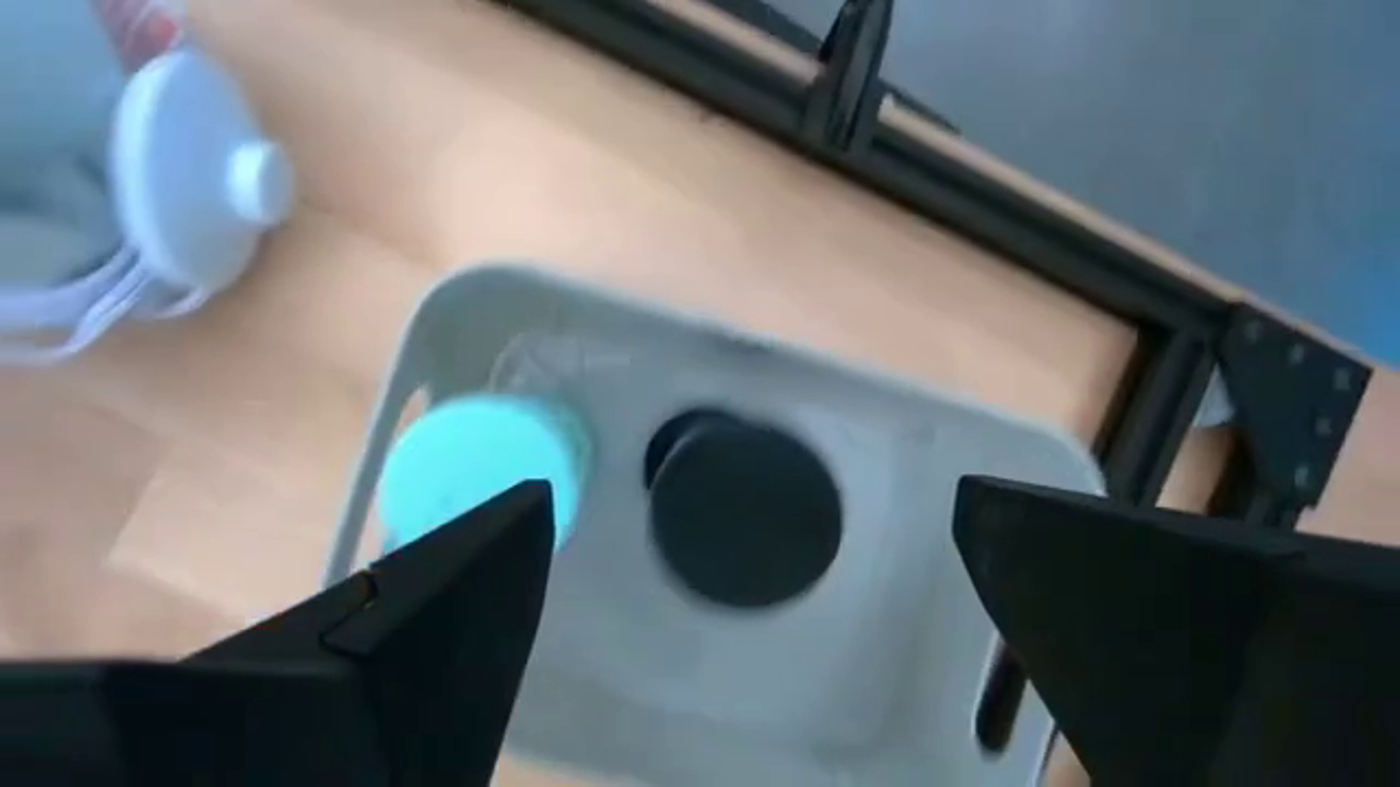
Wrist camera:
<question>Suppose the camera faces due south. Is the black cylinder at (x=744, y=508) on the west or east side of the teal round cap at (x=477, y=475)?</question>
<answer>west</answer>
<question>To make the black cylinder at (x=744, y=508)'s bounding box enclose the teal round cap at (x=477, y=475) as well, do you extend it on the right or left side?</question>
<answer>left</answer>
